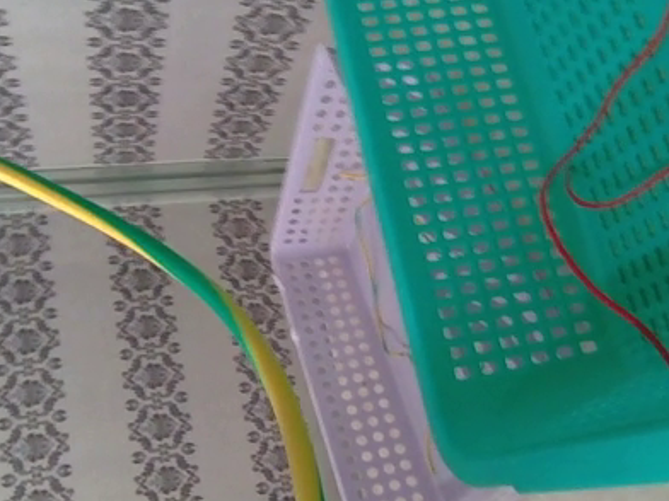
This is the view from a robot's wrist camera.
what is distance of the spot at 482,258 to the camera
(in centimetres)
35.6 cm

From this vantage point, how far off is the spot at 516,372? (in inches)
13.2 in

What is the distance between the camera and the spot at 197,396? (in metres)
0.785 m

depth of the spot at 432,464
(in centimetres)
55.4 cm

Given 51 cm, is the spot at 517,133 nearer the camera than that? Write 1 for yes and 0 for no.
1

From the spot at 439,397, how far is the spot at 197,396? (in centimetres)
51.4 cm

